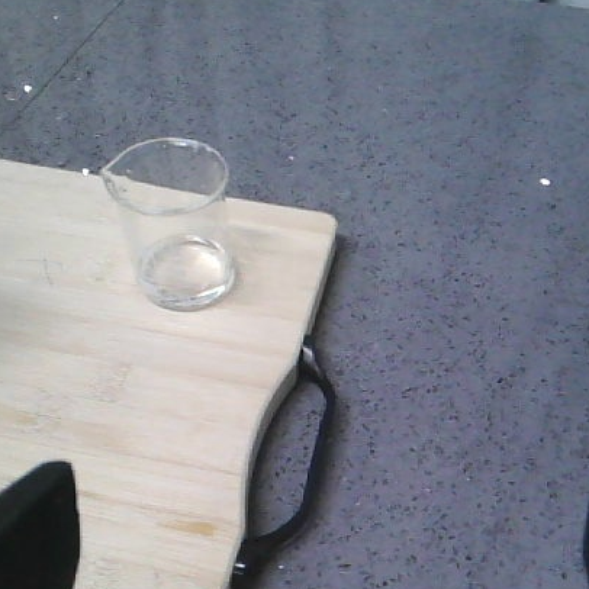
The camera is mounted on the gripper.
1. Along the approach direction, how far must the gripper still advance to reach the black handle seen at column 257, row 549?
Around 0.106 metres
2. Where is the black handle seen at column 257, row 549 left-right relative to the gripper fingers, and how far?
Left 0.030 metres
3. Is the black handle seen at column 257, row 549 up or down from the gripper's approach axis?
Down
